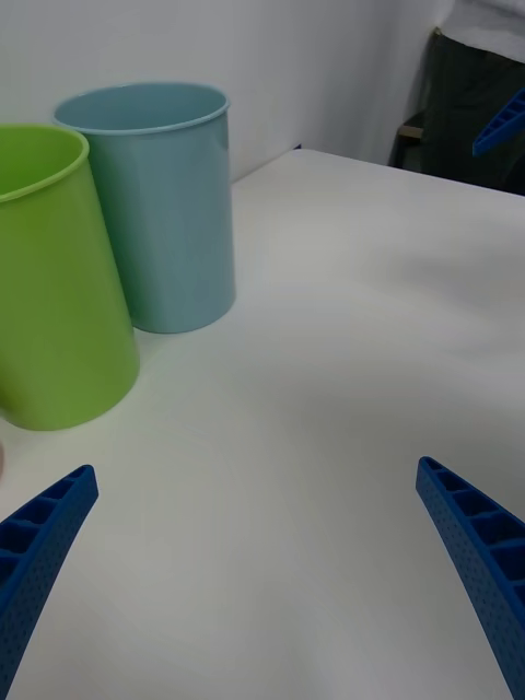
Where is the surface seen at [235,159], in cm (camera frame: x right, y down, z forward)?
(-4.6, -35.1, 77.8)

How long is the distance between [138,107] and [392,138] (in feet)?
3.630

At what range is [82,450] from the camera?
0.387 metres

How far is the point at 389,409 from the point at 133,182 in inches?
12.15

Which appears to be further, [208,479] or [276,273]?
[276,273]

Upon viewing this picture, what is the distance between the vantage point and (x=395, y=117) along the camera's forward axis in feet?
4.245

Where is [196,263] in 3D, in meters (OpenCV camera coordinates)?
(-0.067, -0.092, 0.444)

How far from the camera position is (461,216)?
0.681 m

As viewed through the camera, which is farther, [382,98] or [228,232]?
[382,98]

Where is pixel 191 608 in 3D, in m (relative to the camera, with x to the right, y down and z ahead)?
(-0.047, 0.174, 0.289)

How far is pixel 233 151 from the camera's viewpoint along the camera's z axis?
76.8 cm

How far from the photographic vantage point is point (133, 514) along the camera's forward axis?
0.340 m

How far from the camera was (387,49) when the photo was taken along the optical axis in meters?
1.087

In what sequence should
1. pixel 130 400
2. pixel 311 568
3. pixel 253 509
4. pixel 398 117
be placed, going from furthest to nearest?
pixel 398 117, pixel 130 400, pixel 253 509, pixel 311 568

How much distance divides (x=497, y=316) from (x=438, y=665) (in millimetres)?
371

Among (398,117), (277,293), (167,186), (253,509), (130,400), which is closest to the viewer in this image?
(253,509)

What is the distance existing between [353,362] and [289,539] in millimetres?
200

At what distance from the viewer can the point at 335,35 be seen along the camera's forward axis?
880 mm

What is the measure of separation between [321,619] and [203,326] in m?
0.323

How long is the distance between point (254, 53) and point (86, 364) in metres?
0.630

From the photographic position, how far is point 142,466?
14.66 inches

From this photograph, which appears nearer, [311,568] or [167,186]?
[311,568]

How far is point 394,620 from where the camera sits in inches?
11.07
